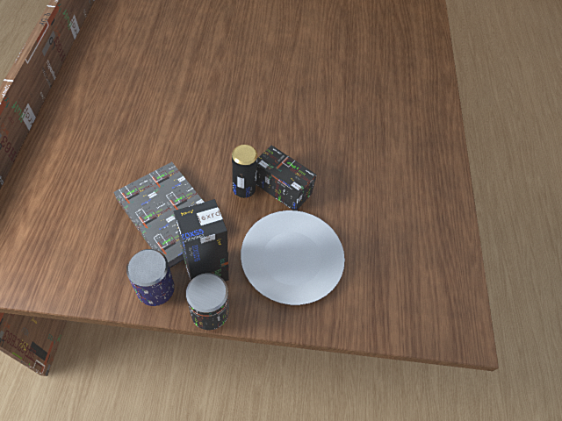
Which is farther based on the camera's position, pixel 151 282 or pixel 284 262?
pixel 284 262

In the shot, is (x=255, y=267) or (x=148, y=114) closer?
(x=255, y=267)

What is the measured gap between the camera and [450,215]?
3.579 ft

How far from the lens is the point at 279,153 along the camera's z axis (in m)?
1.04

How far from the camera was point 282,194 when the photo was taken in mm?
1043

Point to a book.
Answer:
(158, 207)

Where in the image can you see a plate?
[292, 257]

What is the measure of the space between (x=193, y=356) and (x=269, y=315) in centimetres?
64.9

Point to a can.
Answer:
[244, 170]

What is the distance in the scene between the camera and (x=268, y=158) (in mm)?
1035

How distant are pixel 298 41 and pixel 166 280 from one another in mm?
839

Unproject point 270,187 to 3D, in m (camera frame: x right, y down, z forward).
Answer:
(-0.023, -0.052, 1.053)

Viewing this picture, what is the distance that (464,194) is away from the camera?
1.13 m

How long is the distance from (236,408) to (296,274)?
0.65 m

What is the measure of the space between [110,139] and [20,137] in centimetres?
20.3

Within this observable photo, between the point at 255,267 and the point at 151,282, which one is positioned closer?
the point at 151,282

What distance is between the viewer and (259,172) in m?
1.04

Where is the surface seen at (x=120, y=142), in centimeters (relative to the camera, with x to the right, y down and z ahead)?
(-38.3, -16.3, 112.2)

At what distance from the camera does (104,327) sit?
1499 mm

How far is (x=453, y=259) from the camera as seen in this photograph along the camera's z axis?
3.383 ft
